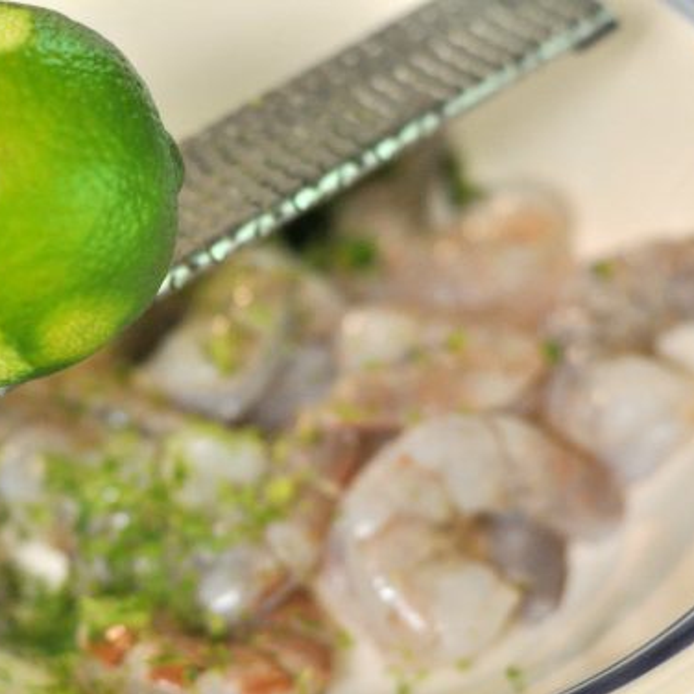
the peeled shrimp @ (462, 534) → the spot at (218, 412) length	5.2 cm
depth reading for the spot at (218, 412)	35.5 cm
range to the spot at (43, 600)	33.1 cm
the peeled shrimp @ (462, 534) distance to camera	33.1 cm
